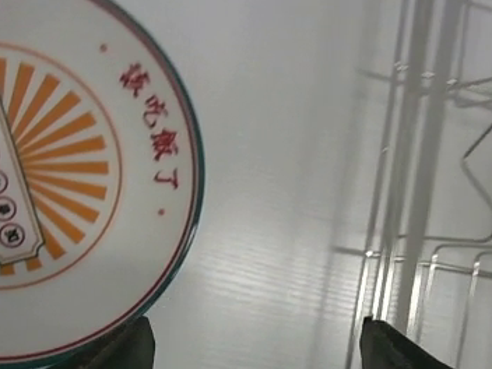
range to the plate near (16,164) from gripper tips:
7.6 in.
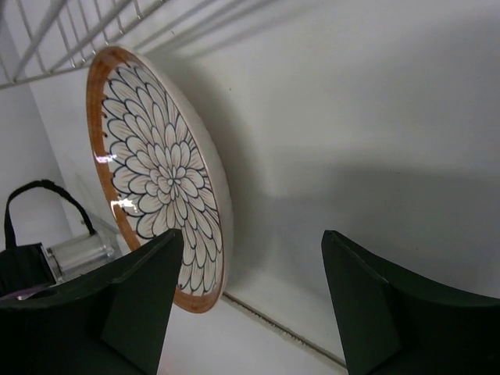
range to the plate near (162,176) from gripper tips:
5.7 in.
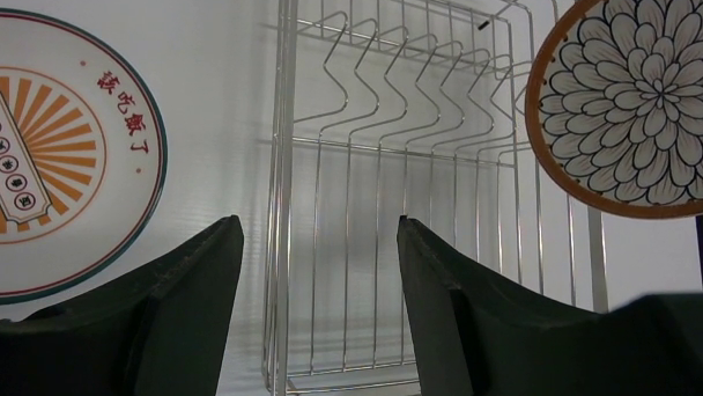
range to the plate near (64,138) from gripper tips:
10.4 in.
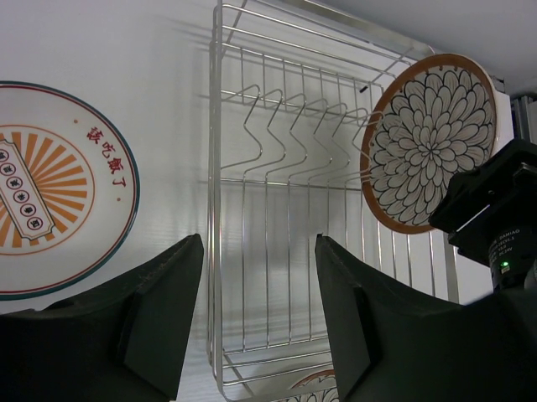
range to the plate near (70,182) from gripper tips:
10.4 in.
